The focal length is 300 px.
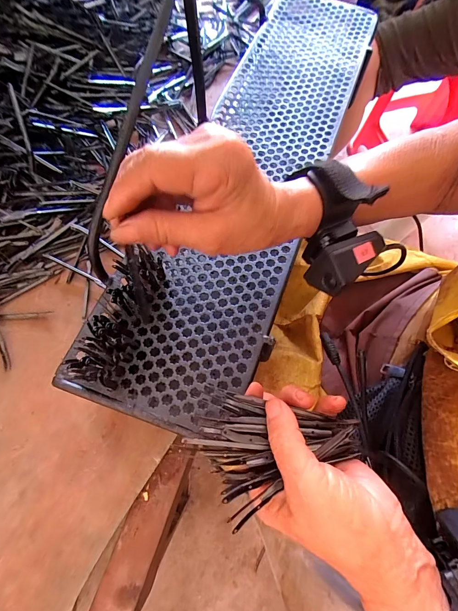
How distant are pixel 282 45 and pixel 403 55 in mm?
369

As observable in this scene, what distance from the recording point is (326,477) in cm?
16.4

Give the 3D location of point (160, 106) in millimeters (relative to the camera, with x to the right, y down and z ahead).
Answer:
(-101, -299, 461)

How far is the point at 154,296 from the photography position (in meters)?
0.27

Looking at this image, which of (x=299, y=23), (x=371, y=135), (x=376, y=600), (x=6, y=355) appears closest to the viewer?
(x=376, y=600)

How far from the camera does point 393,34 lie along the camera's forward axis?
0.59m

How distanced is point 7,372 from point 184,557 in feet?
2.19

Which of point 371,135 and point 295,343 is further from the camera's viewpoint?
point 371,135

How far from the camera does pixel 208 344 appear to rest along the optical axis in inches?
9.64

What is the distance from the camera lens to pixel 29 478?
291 mm

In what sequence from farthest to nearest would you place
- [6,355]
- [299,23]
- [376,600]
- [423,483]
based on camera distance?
[299,23]
[6,355]
[423,483]
[376,600]

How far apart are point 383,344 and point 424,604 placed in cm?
22.0

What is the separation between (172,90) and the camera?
47.4cm

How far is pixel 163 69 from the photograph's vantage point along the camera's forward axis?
49.0cm

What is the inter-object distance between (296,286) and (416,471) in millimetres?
254

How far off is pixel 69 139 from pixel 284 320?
1.227 ft

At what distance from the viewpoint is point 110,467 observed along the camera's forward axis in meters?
0.29

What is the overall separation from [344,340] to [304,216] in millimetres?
221

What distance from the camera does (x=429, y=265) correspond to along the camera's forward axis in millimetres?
385

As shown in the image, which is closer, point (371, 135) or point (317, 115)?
point (317, 115)

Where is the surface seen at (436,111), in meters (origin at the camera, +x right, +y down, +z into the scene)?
(0.769, -0.716, 1.090)

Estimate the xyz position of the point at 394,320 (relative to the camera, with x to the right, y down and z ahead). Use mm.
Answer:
(183, 17, 325)
